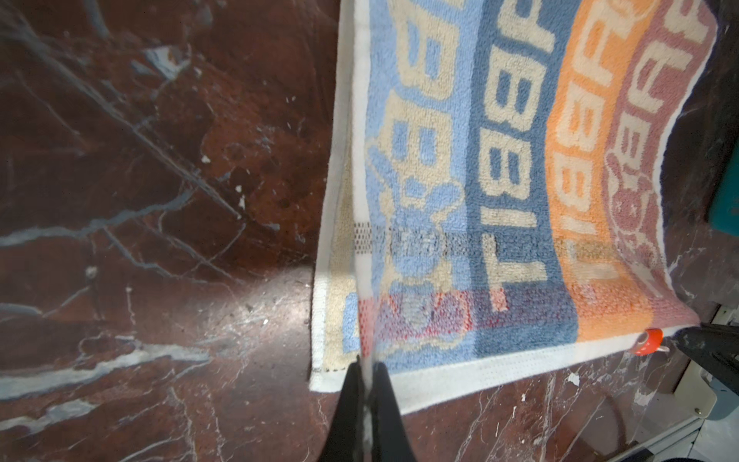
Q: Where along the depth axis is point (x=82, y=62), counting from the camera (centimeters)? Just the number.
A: 8.6
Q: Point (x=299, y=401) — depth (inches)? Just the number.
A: 5.8
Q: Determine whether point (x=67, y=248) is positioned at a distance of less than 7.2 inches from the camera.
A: yes
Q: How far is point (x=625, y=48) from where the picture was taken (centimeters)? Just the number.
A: 16.8
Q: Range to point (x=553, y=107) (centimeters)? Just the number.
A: 15.4
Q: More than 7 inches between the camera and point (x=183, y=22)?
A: no
